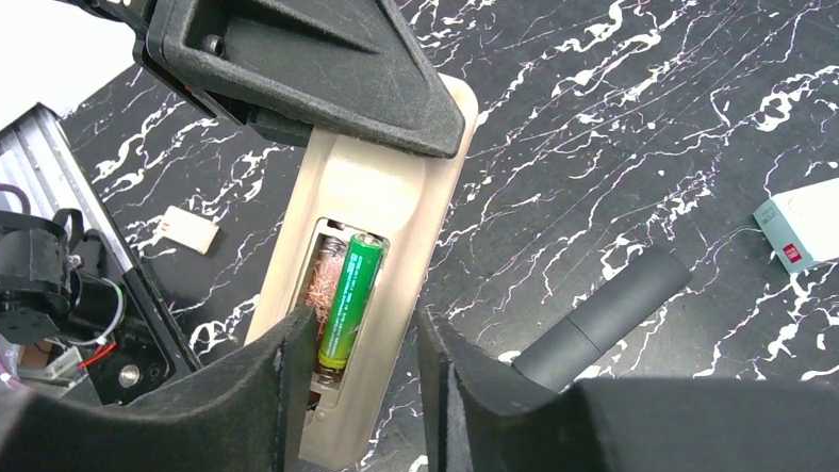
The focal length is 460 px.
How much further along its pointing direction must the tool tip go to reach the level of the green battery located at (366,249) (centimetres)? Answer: Still 0.8 cm.
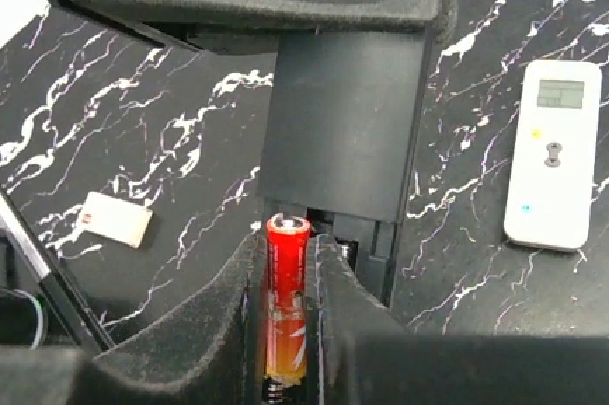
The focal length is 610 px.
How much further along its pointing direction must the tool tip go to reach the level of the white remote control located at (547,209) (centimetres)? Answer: Still 14.3 cm.
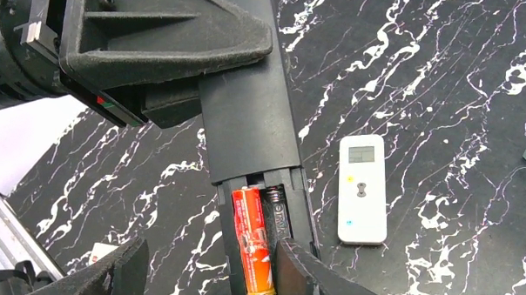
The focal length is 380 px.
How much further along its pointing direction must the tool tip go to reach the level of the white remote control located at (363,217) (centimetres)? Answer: Still 16.2 cm.
